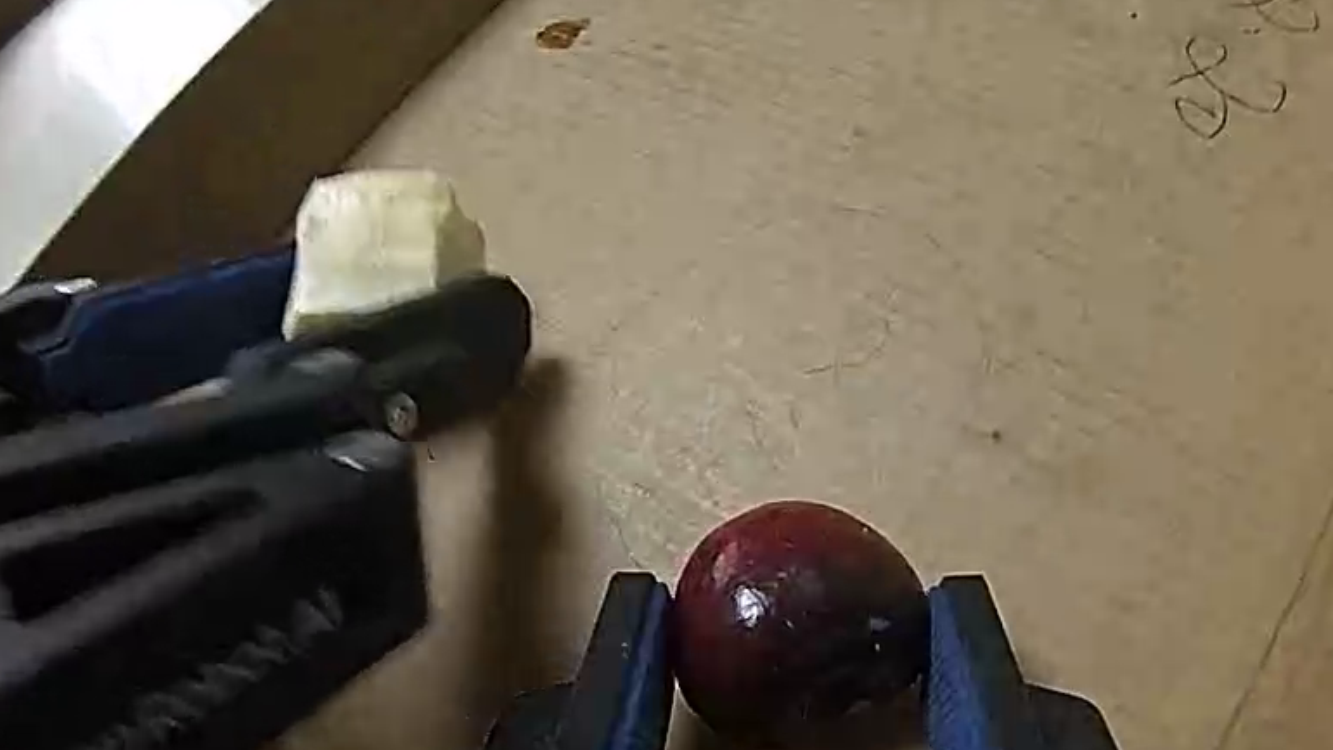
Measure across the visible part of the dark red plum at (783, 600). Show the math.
Actual span ~ 2.6 cm
Edges: (741, 511), (839, 718)
Span in the image = sqrt((839 - 741)**2 + (718 - 511)**2) = 229 px
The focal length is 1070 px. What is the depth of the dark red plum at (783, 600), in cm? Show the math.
Distance = focal length * actual span / span in the image = 1070 * 2.6 / 229 = 12.1 cm
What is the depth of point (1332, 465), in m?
0.134
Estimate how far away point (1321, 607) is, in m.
0.116
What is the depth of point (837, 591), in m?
0.112
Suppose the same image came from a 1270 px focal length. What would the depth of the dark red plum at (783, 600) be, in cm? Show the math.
Distance = focal length * actual span / span in the image = 1270 * 2.6 / 229 = 14.4 cm
